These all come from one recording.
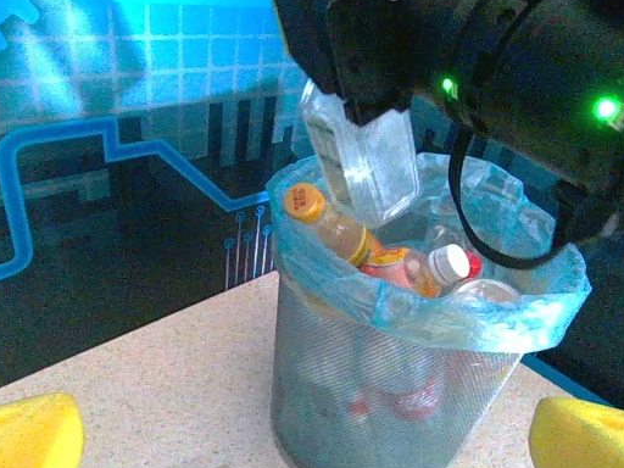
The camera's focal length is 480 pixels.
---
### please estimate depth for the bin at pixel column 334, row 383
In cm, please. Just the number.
39.7

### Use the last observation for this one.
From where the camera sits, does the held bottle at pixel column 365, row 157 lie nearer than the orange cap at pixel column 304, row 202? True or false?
True

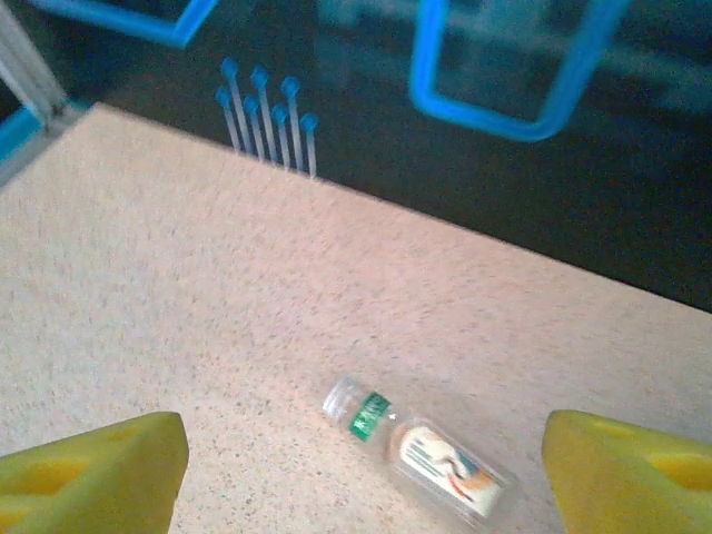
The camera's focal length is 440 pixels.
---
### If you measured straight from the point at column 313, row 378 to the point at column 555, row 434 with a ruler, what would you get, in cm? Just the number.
34.8

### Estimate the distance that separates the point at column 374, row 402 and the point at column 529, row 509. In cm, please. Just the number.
16.1

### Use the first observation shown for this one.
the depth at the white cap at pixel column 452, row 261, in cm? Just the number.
37.9

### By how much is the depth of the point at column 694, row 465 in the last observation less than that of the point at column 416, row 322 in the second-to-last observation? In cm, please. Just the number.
23.0

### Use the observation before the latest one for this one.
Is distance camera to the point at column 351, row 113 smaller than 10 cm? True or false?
False

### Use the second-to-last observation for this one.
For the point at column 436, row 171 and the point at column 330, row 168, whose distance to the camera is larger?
point at column 436, row 171

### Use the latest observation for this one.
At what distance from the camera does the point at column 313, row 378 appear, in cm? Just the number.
42.0

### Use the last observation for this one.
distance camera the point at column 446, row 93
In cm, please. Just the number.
38.1

